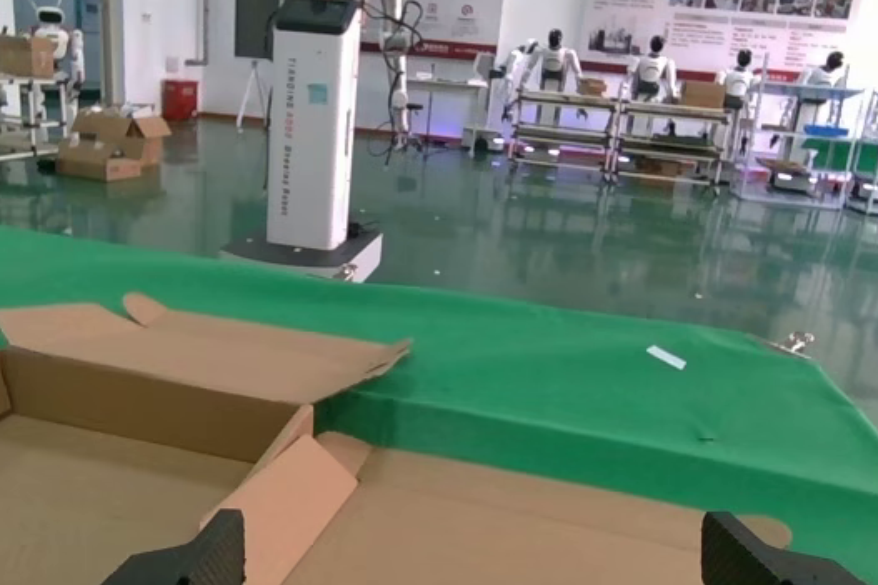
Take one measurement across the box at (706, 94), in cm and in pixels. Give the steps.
Actual span ≈ 34.0 cm
Opposite edges: (682, 92), (723, 96)
Apparent span = √((723 − 682)² + (96 − 92)²) = 41 px
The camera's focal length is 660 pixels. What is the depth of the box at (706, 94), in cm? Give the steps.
Depth = focal length × actual span ÷ apparent span = 660 × 34.0 ÷ 41 = 547.3 cm
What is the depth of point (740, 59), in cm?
603.6
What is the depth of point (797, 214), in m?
5.192
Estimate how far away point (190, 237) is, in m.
3.603
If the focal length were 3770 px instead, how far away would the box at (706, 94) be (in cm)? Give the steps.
Depth = focal length × actual span ÷ apparent span = 3770 × 34.0 ÷ 41 = 3126.3 cm
